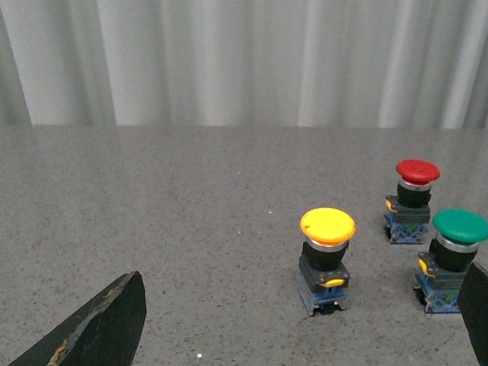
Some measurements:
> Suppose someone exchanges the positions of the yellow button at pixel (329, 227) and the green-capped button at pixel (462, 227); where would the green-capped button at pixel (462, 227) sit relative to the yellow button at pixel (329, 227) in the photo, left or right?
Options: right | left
left
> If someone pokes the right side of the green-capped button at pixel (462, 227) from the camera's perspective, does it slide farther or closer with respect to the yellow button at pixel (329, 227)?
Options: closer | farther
closer
